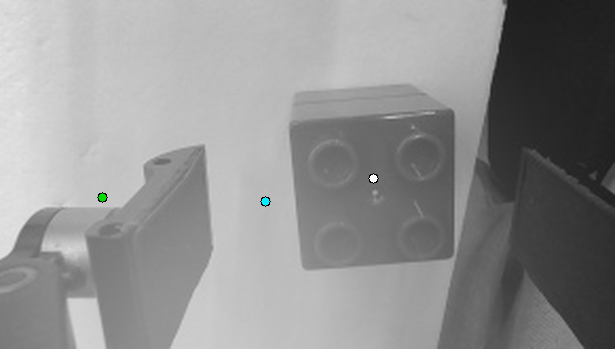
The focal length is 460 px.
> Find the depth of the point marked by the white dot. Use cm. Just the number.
9
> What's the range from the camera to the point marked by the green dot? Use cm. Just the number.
13
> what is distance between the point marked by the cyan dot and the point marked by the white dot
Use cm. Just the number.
5
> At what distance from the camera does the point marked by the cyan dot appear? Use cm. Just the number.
13
